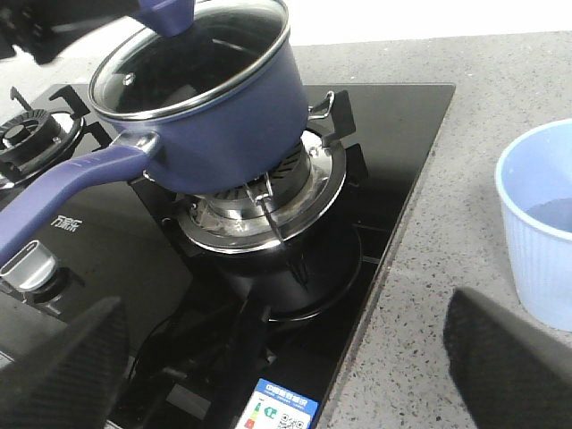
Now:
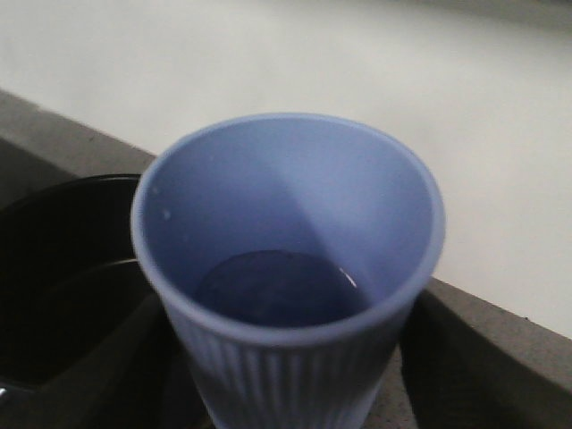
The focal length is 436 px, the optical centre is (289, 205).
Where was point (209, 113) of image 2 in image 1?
out of view
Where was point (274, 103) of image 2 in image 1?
out of view
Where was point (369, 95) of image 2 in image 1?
out of view
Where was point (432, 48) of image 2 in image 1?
out of view
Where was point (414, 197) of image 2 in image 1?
out of view
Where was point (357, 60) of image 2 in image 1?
out of view
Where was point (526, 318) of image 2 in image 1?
out of view
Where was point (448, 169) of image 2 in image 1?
out of view
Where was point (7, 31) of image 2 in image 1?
out of view
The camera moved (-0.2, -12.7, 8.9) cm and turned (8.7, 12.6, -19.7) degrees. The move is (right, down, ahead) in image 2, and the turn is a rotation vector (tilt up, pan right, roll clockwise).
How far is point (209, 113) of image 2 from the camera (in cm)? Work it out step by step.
Same point in image 1: out of view, so can't triangulate
Estimated depth ≈ 51.8 cm
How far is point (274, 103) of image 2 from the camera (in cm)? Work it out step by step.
Same point in image 1: out of view, so can't triangulate
Estimated depth ≈ 46.9 cm
